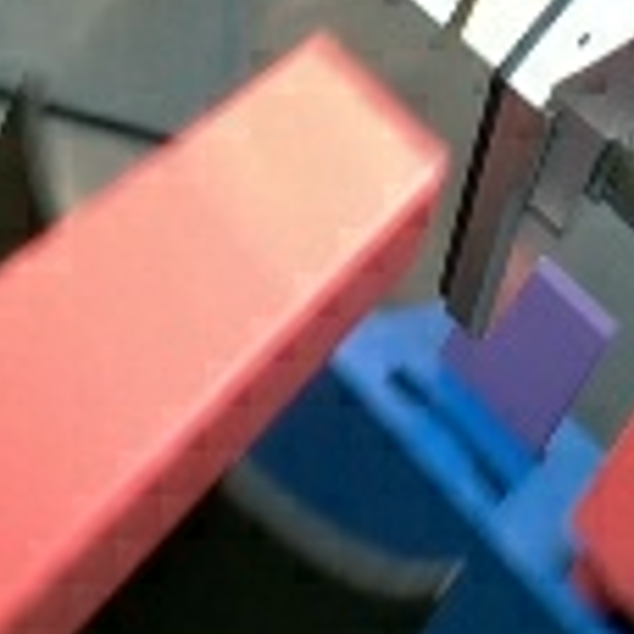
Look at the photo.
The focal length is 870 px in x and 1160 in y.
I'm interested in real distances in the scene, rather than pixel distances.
Between the spot at pixel (608, 369) and the spot at pixel (69, 464), what's the distance?
=> 48.0 cm
Depth reading at the spot at pixel (69, 464)?
=> 13.2 cm
Is the spot at pixel (608, 369) farther from the camera than the spot at pixel (41, 330), or is it the other way around?
=> the spot at pixel (608, 369)
I want to know how far the spot at pixel (403, 147) is from the camera.
=> 18.6 cm
Distance, the spot at pixel (403, 147) to the spot at pixel (164, 191)?
=> 5.3 cm
How much distance lies between the spot at pixel (8, 2) and the spot at pixel (492, 608), point to point?
=> 30.3 cm
i need the depth for the spot at pixel (164, 191)
=> 16.4 cm
which of the spot at pixel (8, 2) and the spot at pixel (492, 608) does the camera see from farther away
=> the spot at pixel (8, 2)
